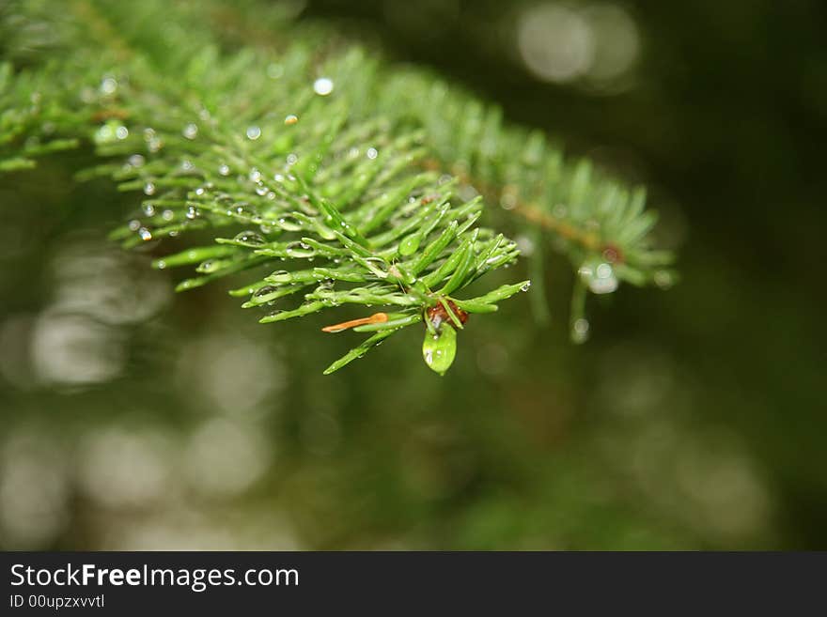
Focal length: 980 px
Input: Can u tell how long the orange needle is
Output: 1.1 centimeters
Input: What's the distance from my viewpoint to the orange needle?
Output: 16.9 centimeters
